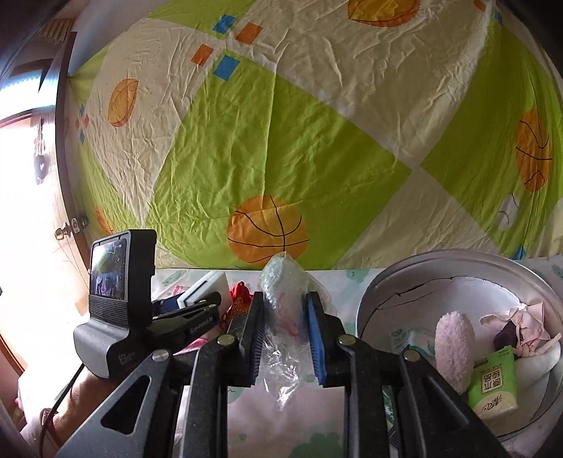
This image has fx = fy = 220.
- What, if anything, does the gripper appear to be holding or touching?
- The gripper appears to have a clear, crumpled plastic bag between its two fingers.
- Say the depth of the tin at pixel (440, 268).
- Approximately 253 mm.
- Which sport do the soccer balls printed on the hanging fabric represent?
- The balls printed on the hanging fabric are orange basketballs rather than soccer balls, so they represent basketball.
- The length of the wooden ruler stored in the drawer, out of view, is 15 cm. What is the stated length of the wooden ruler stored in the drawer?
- The stated length of the wooden ruler is 15 cm.
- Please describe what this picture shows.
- A black two-fingered gripper is positioned over a cloth-covered table with a crumpled clear plastic bag and a round metal container of assorted items, while a hand is visible beside a black device with a screen and a patterned fabric hangs behind.
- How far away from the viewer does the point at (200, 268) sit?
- Somewhere near 475 mm.
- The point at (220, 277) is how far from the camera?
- That's 269 mm.
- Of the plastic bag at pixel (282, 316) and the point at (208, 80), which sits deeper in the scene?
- That would be the point at (208, 80).
